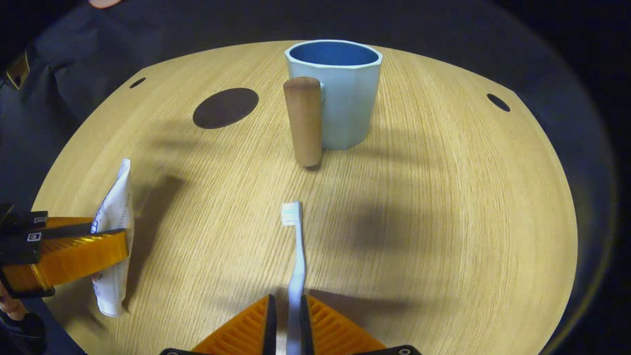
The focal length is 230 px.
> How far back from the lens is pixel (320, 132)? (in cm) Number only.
17.3
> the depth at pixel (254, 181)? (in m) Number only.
0.202
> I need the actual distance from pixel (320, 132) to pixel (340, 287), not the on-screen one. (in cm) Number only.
13.8
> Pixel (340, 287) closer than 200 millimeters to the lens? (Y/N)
Y.
